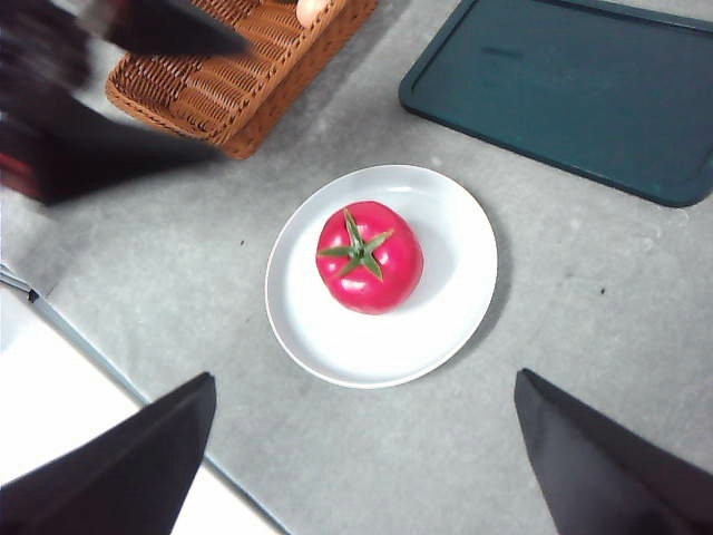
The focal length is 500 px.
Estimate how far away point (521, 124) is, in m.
0.416
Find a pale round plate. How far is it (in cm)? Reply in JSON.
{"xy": [457, 280], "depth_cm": 37.9}
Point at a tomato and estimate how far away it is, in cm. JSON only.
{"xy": [368, 259], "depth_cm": 33.7}
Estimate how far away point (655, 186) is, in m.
0.360
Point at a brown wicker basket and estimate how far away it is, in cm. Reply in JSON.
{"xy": [244, 67], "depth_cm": 54.5}
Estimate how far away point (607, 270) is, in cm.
35.3
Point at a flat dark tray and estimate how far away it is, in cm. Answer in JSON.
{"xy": [569, 90], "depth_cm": 41.7}
